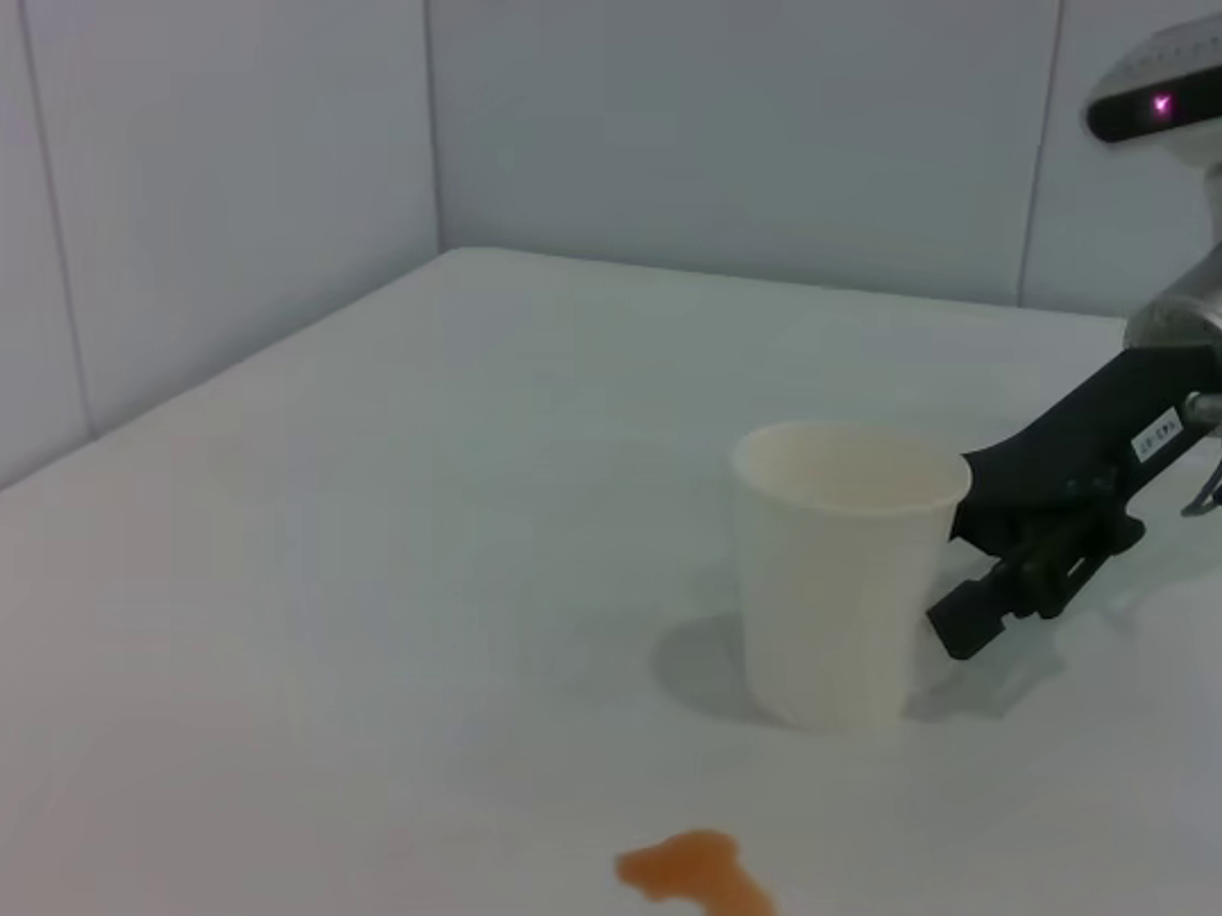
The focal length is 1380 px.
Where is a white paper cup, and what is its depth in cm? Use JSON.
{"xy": [842, 543], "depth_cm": 38.8}
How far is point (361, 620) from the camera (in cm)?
47.5
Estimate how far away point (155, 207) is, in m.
0.622
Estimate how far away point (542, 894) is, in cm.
35.4
